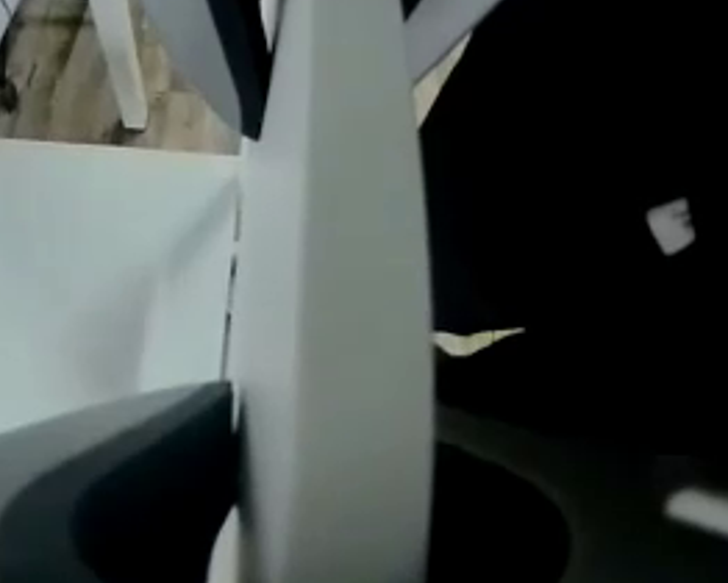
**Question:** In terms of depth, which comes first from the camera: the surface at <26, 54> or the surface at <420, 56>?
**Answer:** That's the surface at <420, 56>.

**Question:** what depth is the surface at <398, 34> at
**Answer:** 6.2 cm.

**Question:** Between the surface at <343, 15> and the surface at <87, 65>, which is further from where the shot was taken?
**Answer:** The surface at <87, 65>, it's more distant.

